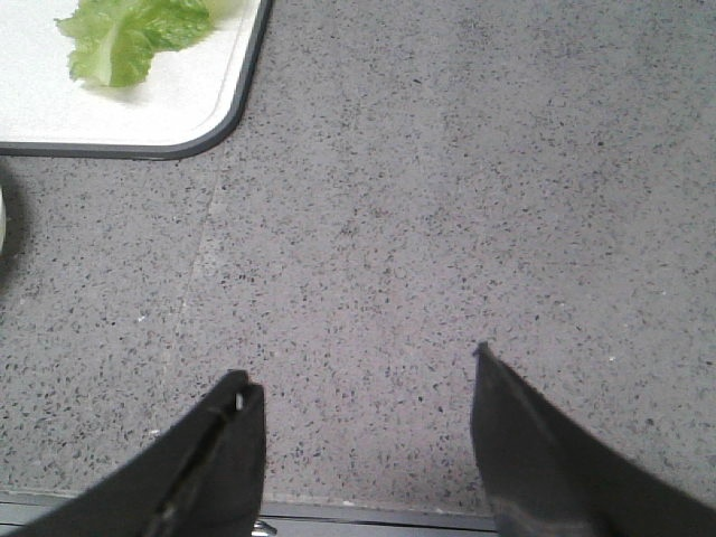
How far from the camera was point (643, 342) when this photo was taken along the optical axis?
272mm

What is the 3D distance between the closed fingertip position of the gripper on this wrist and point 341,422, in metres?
0.15

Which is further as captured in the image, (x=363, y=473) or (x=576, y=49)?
(x=576, y=49)

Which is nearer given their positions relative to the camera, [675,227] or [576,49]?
[675,227]

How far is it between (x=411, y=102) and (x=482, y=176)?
0.251ft

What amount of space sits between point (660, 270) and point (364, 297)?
0.513ft

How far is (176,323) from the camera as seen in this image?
290mm

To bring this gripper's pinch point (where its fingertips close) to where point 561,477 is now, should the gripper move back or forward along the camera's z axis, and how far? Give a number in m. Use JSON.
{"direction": "back", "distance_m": 0.045}

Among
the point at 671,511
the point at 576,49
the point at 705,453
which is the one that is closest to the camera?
the point at 671,511

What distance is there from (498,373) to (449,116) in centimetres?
28.2

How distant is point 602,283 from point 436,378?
0.10 metres

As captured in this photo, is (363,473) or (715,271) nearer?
(363,473)

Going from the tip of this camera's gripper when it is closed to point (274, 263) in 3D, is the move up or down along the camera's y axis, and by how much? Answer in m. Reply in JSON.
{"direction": "up", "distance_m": 0.028}

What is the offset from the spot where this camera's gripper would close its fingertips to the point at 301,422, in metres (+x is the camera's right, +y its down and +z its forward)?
(-0.028, 0.046, 0.143)

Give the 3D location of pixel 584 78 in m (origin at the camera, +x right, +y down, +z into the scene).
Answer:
(0.154, -0.118, 0.373)

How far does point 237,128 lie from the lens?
36.5 cm

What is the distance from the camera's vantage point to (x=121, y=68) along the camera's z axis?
0.37m

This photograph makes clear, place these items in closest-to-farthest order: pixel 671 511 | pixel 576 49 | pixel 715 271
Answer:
pixel 671 511 < pixel 715 271 < pixel 576 49

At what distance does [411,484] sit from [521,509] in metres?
0.17

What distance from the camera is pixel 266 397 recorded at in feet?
0.88

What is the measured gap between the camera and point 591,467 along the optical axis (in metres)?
0.07

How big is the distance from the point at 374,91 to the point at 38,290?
0.24m

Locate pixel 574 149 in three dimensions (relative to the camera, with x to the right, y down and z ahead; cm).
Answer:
(13.5, -6.5, 34.0)

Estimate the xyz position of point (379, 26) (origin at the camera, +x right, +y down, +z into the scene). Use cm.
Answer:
(1.9, -17.1, 41.4)

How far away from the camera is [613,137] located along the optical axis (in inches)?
13.51

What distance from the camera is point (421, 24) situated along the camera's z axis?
0.41 metres

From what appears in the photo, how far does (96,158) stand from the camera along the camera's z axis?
357mm
